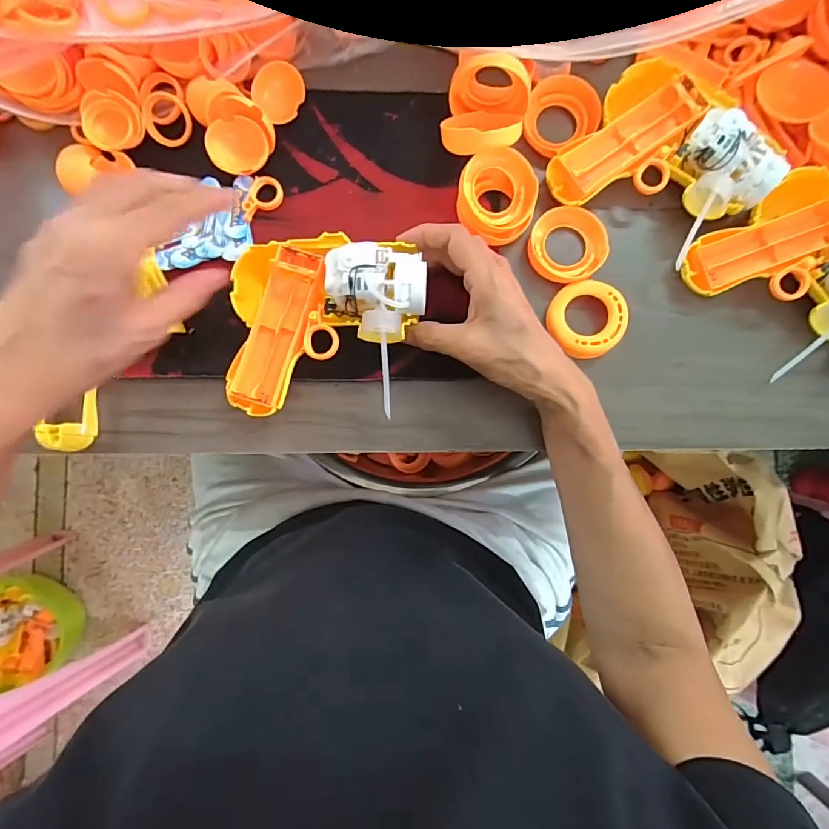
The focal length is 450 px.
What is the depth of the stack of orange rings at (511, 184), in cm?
34.3
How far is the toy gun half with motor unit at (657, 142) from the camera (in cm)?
34.1
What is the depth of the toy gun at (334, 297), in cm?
31.2
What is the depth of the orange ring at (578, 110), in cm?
36.0
